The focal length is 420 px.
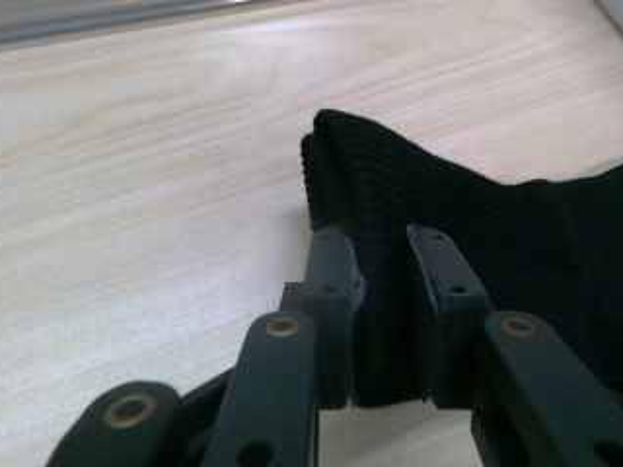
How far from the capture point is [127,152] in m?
0.17

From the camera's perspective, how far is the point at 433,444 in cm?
13.9

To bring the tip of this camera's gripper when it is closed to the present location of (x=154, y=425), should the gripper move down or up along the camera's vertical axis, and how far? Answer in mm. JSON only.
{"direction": "down", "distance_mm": 16}

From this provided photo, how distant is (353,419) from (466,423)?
0.04 meters

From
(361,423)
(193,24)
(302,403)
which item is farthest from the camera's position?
(193,24)

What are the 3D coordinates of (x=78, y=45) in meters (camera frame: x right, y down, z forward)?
(-0.096, -0.078, 0.181)

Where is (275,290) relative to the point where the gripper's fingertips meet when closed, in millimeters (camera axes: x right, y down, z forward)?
(-29, 13, 39)

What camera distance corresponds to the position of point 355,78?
0.19m

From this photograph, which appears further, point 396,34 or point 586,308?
point 396,34

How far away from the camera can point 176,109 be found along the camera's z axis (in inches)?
6.88

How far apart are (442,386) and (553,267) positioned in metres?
0.11

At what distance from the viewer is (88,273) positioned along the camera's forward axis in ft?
0.48

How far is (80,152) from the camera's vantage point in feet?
0.54

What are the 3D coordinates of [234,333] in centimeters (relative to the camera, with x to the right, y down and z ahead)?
(-2.6, 3.4, 14.5)

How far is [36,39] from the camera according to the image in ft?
0.59

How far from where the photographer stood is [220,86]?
181 mm

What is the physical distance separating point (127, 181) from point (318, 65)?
0.10 meters

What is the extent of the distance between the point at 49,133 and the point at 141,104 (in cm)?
3.5

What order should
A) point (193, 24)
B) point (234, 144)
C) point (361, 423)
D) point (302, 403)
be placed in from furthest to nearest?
point (193, 24) → point (234, 144) → point (361, 423) → point (302, 403)

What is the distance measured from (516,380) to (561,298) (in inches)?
4.39

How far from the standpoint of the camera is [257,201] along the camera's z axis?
0.16 metres

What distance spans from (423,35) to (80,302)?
190 mm

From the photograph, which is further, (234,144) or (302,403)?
(234,144)

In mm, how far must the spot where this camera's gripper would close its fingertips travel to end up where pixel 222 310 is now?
61

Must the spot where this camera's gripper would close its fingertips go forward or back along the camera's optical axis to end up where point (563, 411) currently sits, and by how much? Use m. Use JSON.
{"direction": "back", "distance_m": 0.063}

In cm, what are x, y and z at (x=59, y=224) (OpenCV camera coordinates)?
(-8.8, -0.3, 15.2)

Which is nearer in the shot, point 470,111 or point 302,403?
point 302,403
